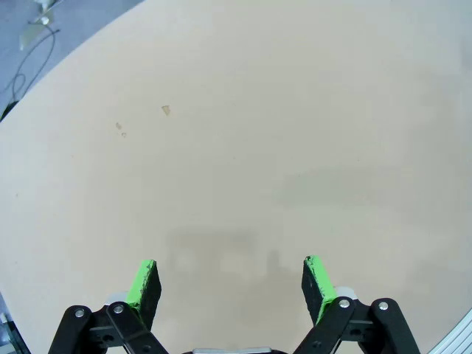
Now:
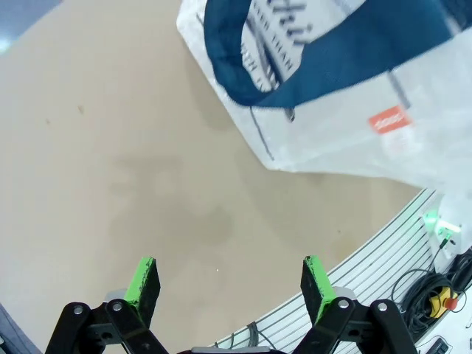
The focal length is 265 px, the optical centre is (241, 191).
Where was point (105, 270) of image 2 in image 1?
[185, 319]
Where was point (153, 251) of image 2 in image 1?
[259, 295]
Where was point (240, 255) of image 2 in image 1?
[377, 296]
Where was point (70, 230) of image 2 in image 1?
[139, 261]
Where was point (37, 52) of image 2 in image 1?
[110, 46]
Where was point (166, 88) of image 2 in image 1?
[276, 79]
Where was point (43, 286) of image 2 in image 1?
hidden
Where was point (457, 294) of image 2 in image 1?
out of view
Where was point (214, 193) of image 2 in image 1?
[346, 210]
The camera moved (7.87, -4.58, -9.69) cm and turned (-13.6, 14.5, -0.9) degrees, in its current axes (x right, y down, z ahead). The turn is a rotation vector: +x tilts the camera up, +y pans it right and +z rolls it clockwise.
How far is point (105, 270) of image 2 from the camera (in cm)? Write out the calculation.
Match in image 1: (185, 319)
Lens distortion: too large to triangulate
Depth ≈ 35.5 cm
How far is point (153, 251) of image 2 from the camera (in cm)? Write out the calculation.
Match in image 1: (259, 295)
Lens distortion: too large to triangulate
Depth ≈ 36.6 cm
